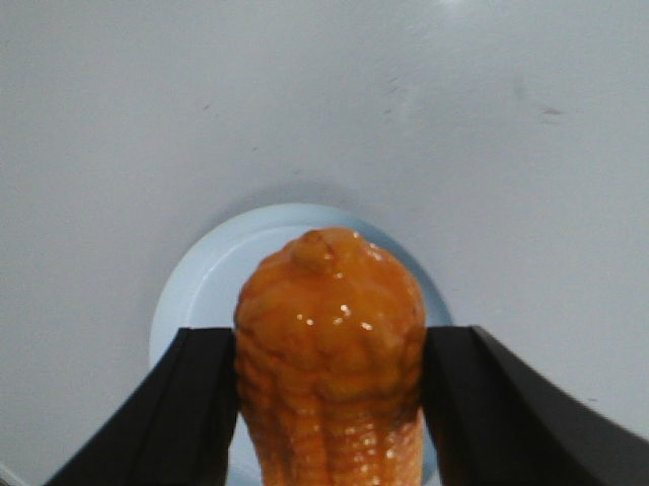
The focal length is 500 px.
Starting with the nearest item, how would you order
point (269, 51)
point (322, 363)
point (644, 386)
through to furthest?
1. point (322, 363)
2. point (644, 386)
3. point (269, 51)

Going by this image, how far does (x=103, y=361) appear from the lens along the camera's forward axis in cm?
33.1

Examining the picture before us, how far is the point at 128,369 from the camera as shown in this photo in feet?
1.074

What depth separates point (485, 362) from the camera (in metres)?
0.100

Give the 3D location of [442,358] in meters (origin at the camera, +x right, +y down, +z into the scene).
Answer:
(0.025, 0.026, 0.102)

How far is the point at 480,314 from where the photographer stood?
11.17 inches

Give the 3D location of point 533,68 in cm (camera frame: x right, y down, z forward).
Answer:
(12.0, -9.2, 28.3)

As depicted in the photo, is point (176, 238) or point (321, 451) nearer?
point (321, 451)

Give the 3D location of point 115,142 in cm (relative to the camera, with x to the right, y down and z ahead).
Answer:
(-13.6, -5.9, 33.2)

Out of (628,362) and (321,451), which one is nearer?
(321,451)

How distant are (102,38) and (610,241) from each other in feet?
1.105

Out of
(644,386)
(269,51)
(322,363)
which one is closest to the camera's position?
(322,363)

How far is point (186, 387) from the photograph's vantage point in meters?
0.091

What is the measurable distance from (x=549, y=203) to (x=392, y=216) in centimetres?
8.6

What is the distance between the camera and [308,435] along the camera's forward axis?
10.1 centimetres

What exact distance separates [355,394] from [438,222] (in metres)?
0.206

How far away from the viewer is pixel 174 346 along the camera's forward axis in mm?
103

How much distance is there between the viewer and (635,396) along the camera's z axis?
0.878 ft

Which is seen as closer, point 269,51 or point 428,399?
point 428,399

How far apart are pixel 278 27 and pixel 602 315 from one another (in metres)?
0.252

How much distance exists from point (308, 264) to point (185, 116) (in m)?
0.251

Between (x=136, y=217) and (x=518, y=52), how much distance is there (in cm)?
25.4

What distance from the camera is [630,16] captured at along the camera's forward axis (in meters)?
0.275
